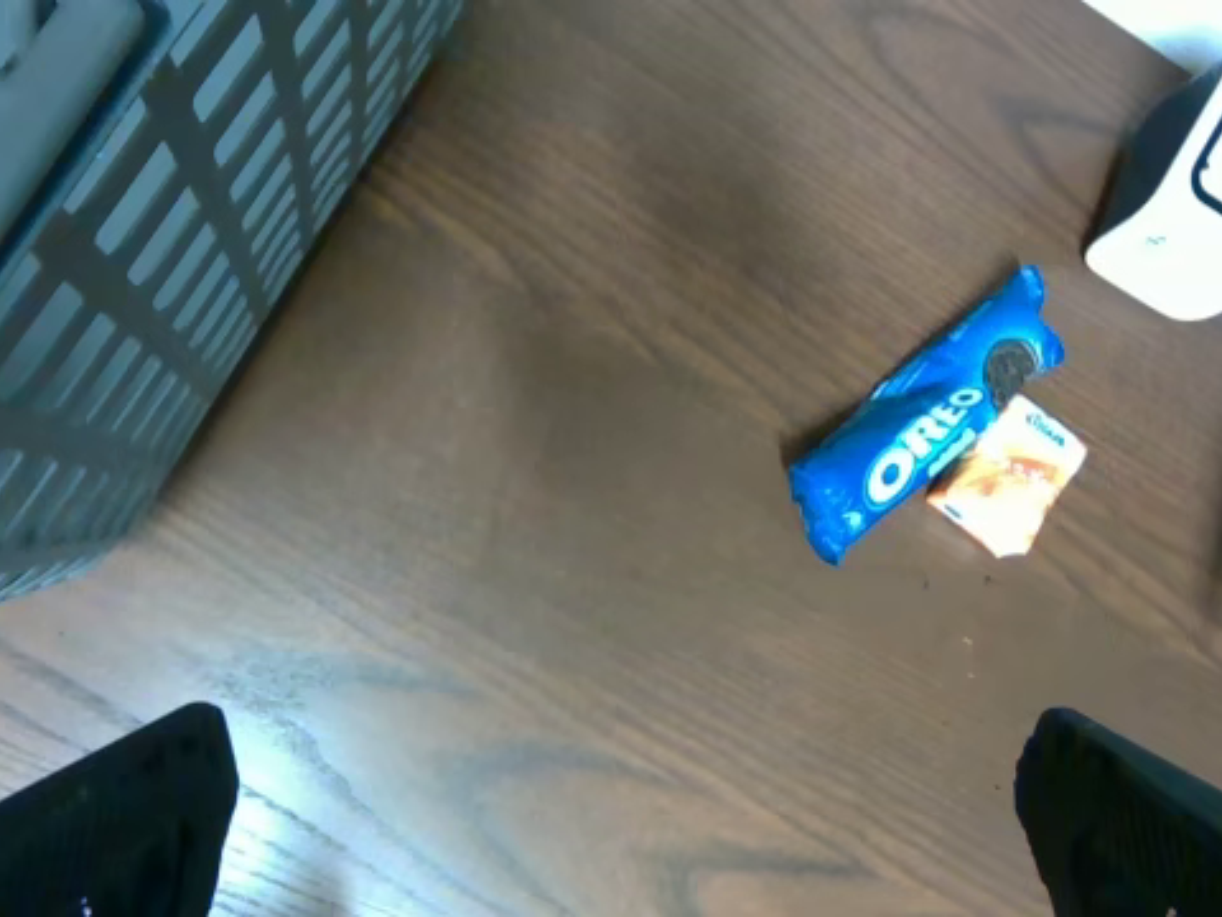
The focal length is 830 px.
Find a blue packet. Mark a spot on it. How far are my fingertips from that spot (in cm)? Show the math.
Where the fingertips would meet: at (613, 753), depth ≈ 9.5 cm
Blue packet: at (935, 403), depth ≈ 41.4 cm
Forward = object depth - fingertip depth = 41.4 - 9.5 = 31.9 cm
Right of the fingertips ≈ 15.8 cm
Down from the fingertips ≈ -6.2 cm
Straight-line distance = sqrt(forward^2 + right^2 + down^2) = sqrt(31.9^2 + 15.8^2 + (-6.2)^2) = 36.1 cm
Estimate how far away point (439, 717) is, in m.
0.374
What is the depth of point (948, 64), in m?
0.484
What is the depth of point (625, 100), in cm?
43.3
